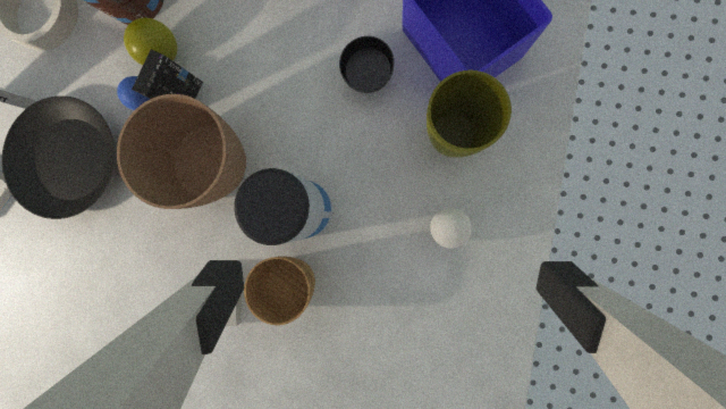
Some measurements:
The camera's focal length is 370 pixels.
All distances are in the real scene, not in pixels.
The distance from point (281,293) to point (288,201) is 15.9 centimetres.
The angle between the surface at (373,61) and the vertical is 90 degrees.
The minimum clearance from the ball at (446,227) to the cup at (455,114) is 5.3 centimetres.
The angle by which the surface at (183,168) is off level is 0 degrees.
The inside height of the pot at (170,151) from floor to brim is 7.4 centimetres.
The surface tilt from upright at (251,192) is 90 degrees.
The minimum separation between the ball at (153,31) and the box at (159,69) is 1.6 centimetres.
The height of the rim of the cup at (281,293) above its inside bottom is 4.8 centimetres.
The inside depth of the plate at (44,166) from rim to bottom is 1.7 centimetres.
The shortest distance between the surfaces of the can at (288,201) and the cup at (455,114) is 12.0 centimetres.
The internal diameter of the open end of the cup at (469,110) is 6.6 centimetres.
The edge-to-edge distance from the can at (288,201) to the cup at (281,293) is 1.8 centimetres.
